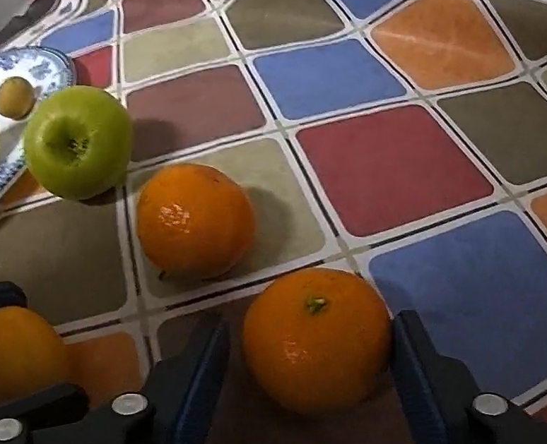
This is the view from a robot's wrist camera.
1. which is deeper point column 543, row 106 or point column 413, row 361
point column 543, row 106
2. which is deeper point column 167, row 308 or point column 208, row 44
point column 208, row 44
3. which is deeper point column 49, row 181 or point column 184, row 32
point column 184, row 32
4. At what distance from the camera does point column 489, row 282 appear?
14.2 centimetres
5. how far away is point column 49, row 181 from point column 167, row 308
7.5 centimetres
